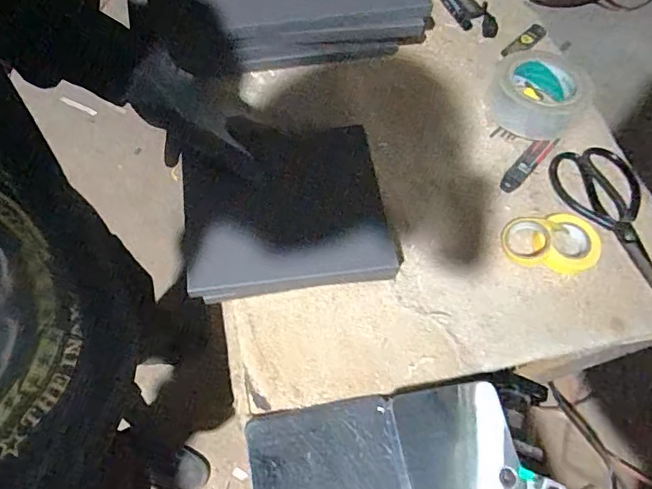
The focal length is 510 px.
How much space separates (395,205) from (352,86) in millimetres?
179

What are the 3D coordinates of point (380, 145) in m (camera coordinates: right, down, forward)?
(0.066, -0.121, 0.620)

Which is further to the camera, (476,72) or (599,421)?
(599,421)

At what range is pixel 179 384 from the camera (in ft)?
4.484

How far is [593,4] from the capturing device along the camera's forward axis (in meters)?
1.959

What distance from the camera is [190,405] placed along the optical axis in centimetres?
135.0

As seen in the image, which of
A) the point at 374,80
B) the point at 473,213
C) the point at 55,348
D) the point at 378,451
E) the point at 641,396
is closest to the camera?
the point at 55,348

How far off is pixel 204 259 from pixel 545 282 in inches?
14.21

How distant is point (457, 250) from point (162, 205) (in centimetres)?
122.2

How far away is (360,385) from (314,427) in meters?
0.058

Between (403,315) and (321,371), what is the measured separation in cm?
10.2

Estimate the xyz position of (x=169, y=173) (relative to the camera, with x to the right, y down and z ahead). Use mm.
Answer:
(-516, -236, 1637)

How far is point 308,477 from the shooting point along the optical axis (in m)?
0.462

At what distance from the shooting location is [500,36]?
2.330 ft

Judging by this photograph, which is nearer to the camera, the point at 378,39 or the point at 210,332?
the point at 378,39

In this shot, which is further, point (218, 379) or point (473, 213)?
point (218, 379)

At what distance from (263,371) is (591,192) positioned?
0.431 metres

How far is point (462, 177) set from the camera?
0.619m

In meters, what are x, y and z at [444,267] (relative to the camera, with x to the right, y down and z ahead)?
(0.127, 0.024, 0.562)

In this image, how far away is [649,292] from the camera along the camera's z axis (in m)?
0.570

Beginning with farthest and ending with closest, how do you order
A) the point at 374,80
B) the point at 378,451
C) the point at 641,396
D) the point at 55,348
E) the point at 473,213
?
1. the point at 641,396
2. the point at 374,80
3. the point at 473,213
4. the point at 378,451
5. the point at 55,348

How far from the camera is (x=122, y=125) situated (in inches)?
65.74

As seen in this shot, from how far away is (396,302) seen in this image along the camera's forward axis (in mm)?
538
